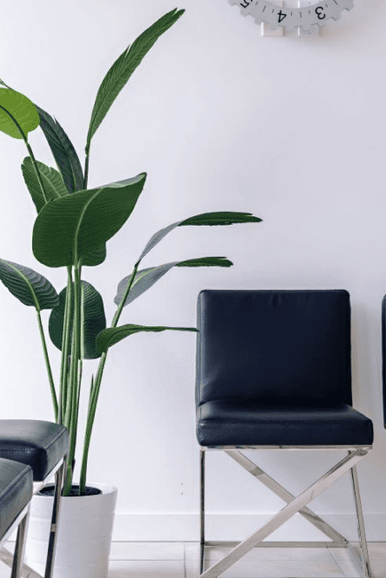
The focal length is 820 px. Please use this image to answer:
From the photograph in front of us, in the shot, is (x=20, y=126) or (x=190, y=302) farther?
(x=190, y=302)

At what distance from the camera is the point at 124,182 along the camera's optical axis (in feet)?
6.54

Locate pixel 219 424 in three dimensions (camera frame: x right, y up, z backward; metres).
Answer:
(0.08, -0.39, -2.31)

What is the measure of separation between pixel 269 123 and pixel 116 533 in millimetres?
1528

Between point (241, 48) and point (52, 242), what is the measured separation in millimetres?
1210

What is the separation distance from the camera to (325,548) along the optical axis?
108 inches

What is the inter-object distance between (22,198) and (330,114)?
112cm

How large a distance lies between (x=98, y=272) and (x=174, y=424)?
1.96 feet

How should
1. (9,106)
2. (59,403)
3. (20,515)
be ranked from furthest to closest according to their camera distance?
(59,403) → (9,106) → (20,515)

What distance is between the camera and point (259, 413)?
7.78ft

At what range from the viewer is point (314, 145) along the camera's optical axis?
289 centimetres

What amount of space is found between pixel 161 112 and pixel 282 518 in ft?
4.69

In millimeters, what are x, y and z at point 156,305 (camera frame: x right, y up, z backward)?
(-126, -56, -2868)

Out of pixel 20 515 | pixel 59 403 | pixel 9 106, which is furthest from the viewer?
pixel 59 403

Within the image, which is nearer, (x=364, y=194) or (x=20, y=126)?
(x=20, y=126)

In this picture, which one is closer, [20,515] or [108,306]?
[20,515]

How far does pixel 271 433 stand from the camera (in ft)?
7.52

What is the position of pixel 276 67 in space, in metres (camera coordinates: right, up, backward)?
(0.29, 0.78, -2.88)

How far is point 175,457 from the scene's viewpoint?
285 centimetres

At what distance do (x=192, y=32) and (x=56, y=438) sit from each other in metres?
1.63

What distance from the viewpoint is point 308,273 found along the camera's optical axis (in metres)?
2.88

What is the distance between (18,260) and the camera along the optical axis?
286 cm

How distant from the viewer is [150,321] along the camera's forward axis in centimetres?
286
